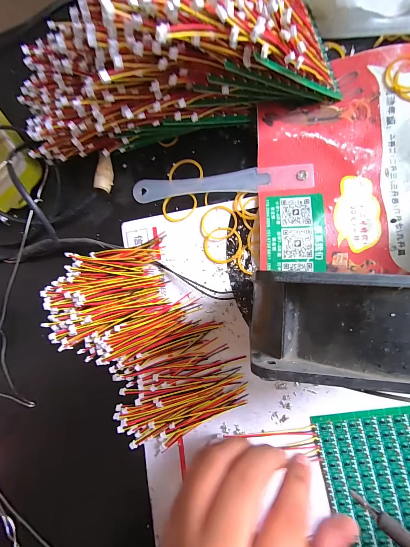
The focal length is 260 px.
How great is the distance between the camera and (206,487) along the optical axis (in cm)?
15.1

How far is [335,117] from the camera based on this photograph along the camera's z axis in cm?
21.3

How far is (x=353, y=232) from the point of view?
20.2 cm

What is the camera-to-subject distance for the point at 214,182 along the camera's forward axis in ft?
0.745

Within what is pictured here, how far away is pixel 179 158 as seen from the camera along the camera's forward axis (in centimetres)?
23.8

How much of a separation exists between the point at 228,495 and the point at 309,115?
274 mm

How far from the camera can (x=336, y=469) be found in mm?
190

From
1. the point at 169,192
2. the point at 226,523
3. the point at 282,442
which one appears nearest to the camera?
the point at 226,523

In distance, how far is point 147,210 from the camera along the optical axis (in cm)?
23.8

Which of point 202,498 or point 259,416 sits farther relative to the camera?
point 259,416

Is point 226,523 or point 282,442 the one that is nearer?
point 226,523

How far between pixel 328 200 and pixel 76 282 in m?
0.220

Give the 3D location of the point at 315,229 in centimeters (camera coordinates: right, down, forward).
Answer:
(8.6, -3.4, 20.5)

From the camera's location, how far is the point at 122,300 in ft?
0.732

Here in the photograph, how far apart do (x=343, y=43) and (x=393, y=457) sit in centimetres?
32.9

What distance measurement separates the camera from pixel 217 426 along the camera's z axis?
0.207 metres

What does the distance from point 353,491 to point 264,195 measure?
0.750ft

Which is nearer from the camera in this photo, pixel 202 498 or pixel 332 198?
pixel 202 498

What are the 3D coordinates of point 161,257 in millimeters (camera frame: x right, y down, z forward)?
(-38, -14, 229)

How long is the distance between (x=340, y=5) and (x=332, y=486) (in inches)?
14.49

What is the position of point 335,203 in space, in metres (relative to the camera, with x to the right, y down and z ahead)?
(0.102, -0.055, 0.205)

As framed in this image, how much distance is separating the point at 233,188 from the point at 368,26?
170 millimetres

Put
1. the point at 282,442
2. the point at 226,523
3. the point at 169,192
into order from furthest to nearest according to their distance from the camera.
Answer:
the point at 169,192 > the point at 282,442 > the point at 226,523
